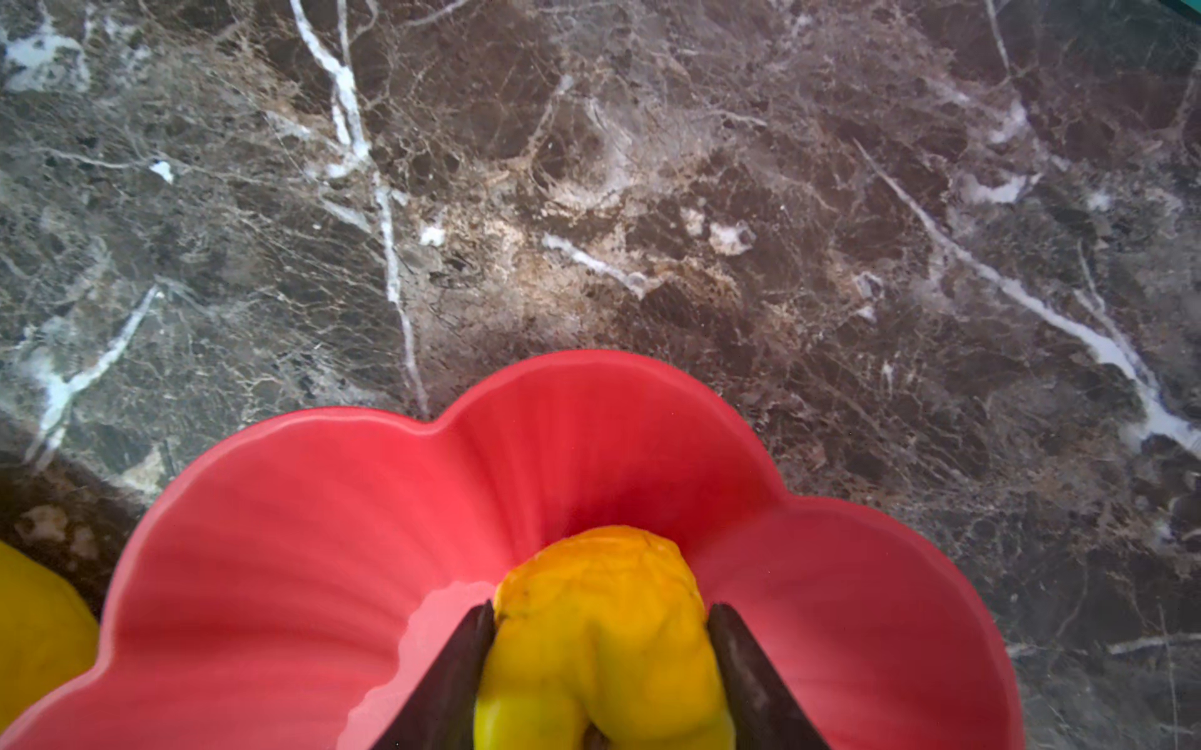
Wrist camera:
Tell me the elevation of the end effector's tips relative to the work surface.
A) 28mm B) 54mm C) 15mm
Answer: B) 54mm
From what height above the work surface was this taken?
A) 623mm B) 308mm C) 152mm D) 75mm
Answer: C) 152mm
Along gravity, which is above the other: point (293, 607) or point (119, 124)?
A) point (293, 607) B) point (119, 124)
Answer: A) point (293, 607)
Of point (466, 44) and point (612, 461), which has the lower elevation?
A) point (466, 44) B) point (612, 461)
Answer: A) point (466, 44)
